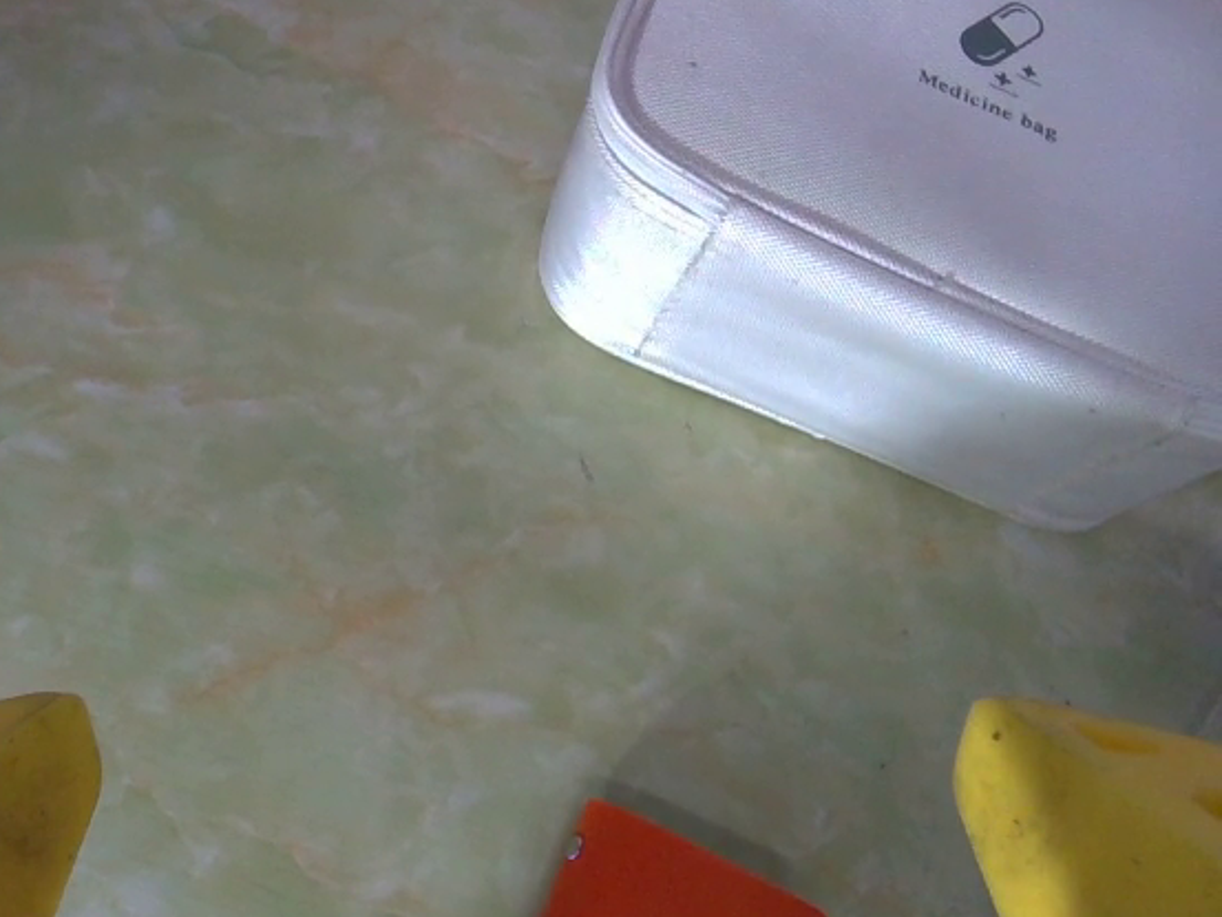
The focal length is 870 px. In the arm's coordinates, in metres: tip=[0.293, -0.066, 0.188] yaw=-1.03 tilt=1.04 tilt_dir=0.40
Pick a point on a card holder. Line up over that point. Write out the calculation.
Card holder: pixel (681, 909)
Going straight down, the gripper lands at: (381, 815)
Error right in the image ≈ 0.083 m
Error up in the image ≈ -0.022 m
Image right, in the arm's axes = (cos(yaw), sin(yaw)) = (cos(-1.03), sin(-1.03)) = (0.515, -0.857)
Image up, in the arm's axes = (-sin(yaw), cos(yaw)) = (0.857, 0.515)
Move = error right * image right + error up * image up = 0.083 * (0.515, -0.857) + (-0.022) * (0.857, 0.515) = (0.024, -0.082) m
Goal = tip + move = (0.293, -0.066) + (0.024, -0.082) = (0.317, -0.148) m
Length of the move = sqrt(0.024^2 + (-0.082)^2) = 0.085 m
Lined up already (within 0.02 m)? 0.085 >= 0.02, so no
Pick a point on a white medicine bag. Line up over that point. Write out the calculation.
White medicine bag: pixel (913, 219)
Going straight down, the gripper lands at: (381, 815)
Error right in the image ≈ 0.139 m
Error up in the image ≈ 0.165 m
Image right, in the arm's axes = (cos(yaw), sin(yaw)) = (cos(-1.03), sin(-1.03)) = (0.515, -0.857)
Image up, in the arm's axes = (-sin(yaw), cos(yaw)) = (0.857, 0.515)
Move = error right * image right + error up * image up = 0.139 * (0.515, -0.857) + 0.165 * (0.857, 0.515) = (0.213, -0.034) m
Goal = tip + move = (0.293, -0.066) + (0.213, -0.034) = (0.506, -0.100) m
Length of the move = sqrt(0.213^2 + (-0.034)^2) = 0.216 m
Lined up already (within 0.02 m)? 0.216 >= 0.02, so no
